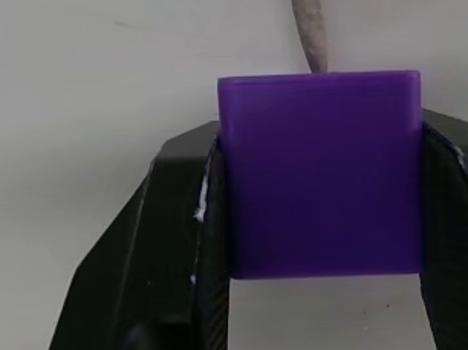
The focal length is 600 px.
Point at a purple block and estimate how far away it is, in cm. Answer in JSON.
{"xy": [321, 149], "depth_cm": 8.4}
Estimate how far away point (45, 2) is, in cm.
11.8
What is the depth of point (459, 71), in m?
0.11
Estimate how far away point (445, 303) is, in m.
0.08
